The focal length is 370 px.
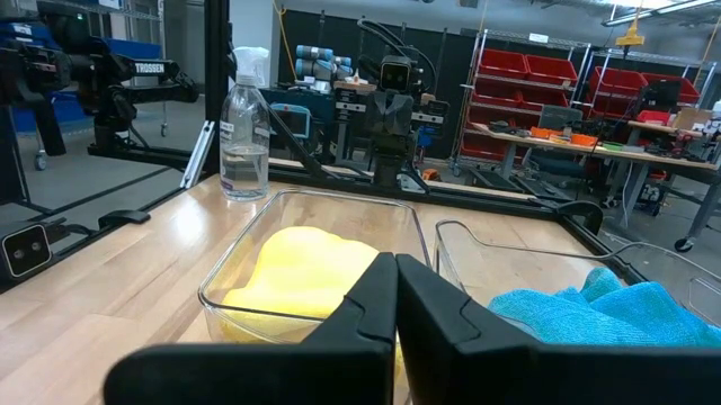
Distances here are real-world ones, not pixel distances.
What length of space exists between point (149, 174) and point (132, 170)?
0.412m

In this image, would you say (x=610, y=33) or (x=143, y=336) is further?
(x=610, y=33)

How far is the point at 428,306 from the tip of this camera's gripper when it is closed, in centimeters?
3.7

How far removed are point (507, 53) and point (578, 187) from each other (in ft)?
5.111

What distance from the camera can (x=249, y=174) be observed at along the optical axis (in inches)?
24.65

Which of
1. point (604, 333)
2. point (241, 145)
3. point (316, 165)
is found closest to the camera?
point (604, 333)

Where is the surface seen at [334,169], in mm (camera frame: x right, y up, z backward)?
(-70, 85, -883)

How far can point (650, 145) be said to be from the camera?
3.145 meters

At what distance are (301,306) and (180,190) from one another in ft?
1.613

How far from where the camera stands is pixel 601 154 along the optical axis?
274.1 centimetres

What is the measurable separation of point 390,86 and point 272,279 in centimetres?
40.4

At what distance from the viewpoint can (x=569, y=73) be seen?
3.760m

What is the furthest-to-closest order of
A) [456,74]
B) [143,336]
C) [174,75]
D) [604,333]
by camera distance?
[456,74], [174,75], [143,336], [604,333]

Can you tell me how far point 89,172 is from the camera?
3.136m

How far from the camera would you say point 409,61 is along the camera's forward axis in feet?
1.862

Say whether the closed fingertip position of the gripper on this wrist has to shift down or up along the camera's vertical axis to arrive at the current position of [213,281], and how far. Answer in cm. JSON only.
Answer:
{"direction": "down", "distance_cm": 3.3}

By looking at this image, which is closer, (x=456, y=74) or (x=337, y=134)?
(x=337, y=134)

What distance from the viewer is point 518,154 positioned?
139.26 inches

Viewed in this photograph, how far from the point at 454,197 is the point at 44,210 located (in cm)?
283.4

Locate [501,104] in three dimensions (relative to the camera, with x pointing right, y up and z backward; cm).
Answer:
(146.9, 106.7, -385.6)

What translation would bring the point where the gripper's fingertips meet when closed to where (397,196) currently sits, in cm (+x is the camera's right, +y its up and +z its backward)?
(5.9, 3.5, -64.0)

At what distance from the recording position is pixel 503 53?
12.492 ft

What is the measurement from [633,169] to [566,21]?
205.3cm

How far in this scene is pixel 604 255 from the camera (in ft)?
1.923

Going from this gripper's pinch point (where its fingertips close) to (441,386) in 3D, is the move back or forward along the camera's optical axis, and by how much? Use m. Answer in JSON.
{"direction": "back", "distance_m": 0.045}

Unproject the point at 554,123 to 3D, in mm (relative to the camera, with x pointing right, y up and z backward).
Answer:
(1697, 722, -3216)

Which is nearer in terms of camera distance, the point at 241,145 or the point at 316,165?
the point at 241,145
